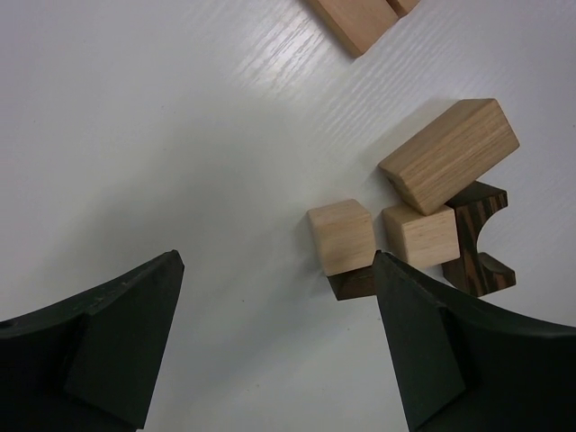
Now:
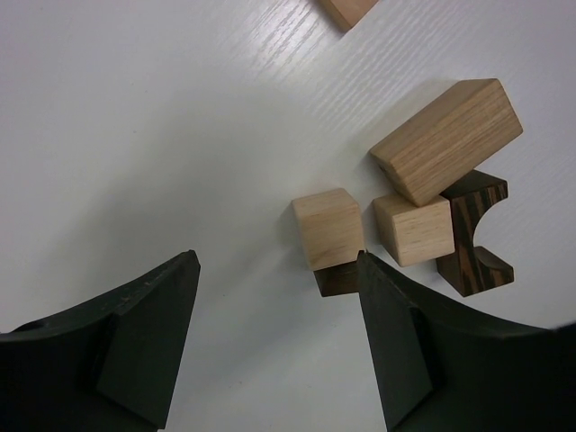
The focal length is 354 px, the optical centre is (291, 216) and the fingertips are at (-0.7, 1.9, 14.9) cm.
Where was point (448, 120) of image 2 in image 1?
[451, 136]
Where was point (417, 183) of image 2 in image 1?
[424, 193]
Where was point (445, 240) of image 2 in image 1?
[450, 246]
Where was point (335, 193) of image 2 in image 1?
[347, 204]
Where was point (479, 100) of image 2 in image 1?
[479, 118]
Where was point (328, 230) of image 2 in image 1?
[343, 238]
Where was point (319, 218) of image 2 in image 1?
[334, 226]
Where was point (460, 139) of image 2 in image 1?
[462, 153]
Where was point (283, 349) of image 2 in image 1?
[299, 352]
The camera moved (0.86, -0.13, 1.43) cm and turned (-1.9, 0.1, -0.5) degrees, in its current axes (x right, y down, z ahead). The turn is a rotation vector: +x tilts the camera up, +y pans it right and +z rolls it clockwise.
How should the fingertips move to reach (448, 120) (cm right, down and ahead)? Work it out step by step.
In image 1: (451, 136)
Lens distortion: small
Without the rotation = (451, 136) rotated by (1.9, -0.1, 0.5) degrees = (452, 125)
Shift in y = 125 - 120 = 5 px, too small to triangulate
Estimated depth ≈ 15.5 cm
Right of the camera ≈ 7.0 cm
Down from the camera ≈ -4.3 cm
Offset = (right, down, depth) - fingertips = (7.0, -4.3, 15.5) - (-0.7, 1.9, 14.9) = (7.7, -6.2, 0.6) cm
Between the fingers? no
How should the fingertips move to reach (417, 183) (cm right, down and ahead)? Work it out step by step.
In image 1: (424, 193)
Lens distortion: small
Without the rotation = (424, 193) rotated by (1.9, -0.1, 0.5) degrees = (424, 182)
Shift in x = 424 - 417 = 7 px, too small to triangulate
Estimated depth ≈ 16.3 cm
Right of the camera = (x - centre x) · depth / focal length = (417 - 291) · 16.3 / 354 = 5.8 cm
Down from the camera = (y - centre y) · depth / focal length = (183 - 216) · 16.3 / 354 = -1.5 cm
Offset = (right, down, depth) - fingertips = (5.8, -1.5, 16.3) - (-0.7, 1.9, 14.9) = (6.5, -3.4, 1.4) cm
Between the fingers? no
